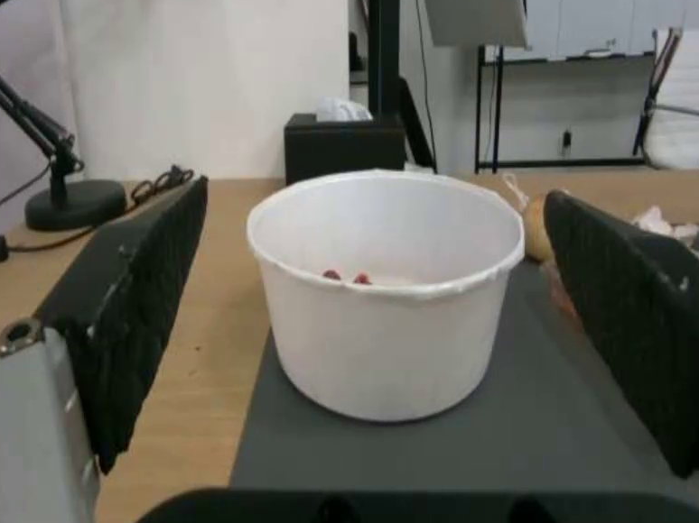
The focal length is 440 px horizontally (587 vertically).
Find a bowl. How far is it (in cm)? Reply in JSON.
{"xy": [386, 289], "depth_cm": 26.4}
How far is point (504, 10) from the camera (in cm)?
170.4
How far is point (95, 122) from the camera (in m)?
0.836
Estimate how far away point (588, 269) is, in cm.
10.0
